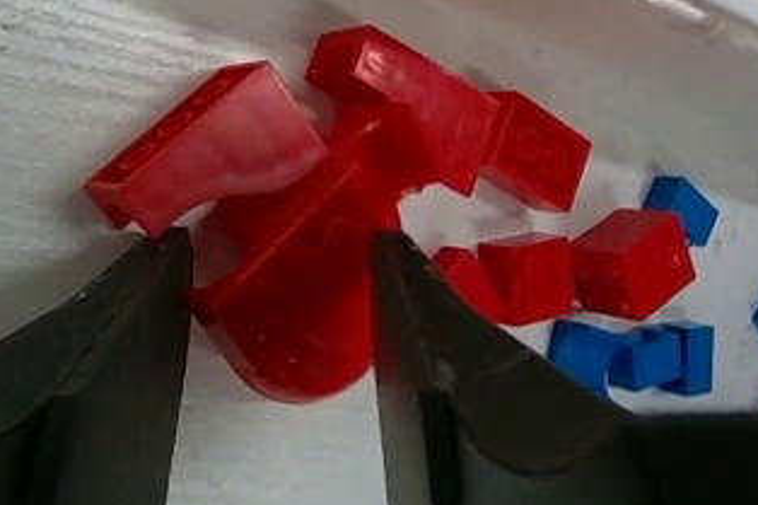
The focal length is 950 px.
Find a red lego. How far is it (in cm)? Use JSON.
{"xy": [631, 262], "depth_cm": 19.1}
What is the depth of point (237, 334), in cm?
14.2
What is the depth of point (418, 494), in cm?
9.0
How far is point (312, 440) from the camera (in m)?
0.169
